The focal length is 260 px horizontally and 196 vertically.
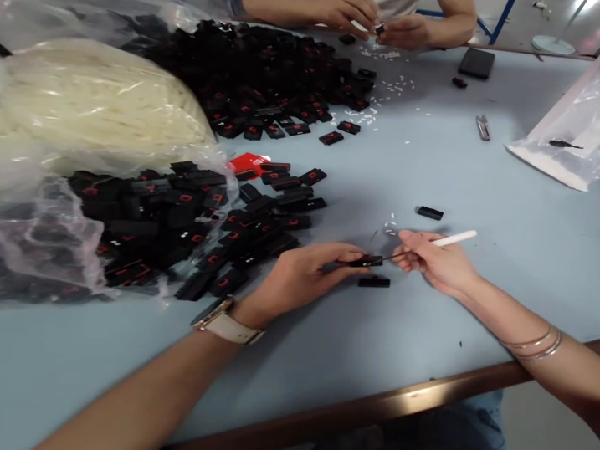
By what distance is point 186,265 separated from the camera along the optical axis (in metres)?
0.39

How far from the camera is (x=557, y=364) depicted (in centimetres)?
20.5

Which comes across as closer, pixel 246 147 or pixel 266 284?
pixel 266 284

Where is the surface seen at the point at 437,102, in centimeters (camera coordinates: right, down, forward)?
(26.4, -34.3, 48.1)

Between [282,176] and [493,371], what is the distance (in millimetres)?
439

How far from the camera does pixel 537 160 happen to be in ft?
1.18

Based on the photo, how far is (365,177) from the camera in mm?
422

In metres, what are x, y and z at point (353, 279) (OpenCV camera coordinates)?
(0.061, 0.087, 0.332)

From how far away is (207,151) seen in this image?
1.435ft

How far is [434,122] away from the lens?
45.7cm

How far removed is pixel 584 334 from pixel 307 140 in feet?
1.87

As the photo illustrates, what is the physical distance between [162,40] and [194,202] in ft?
1.40

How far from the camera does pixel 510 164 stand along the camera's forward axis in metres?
0.38

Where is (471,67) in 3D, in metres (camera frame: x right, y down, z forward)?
(0.389, -0.524, 0.520)

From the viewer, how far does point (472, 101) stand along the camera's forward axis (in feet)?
1.55

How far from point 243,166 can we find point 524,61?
0.82 meters

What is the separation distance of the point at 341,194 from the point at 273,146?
16.3 centimetres

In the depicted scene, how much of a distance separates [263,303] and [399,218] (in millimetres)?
208

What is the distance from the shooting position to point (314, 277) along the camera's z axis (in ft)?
0.99
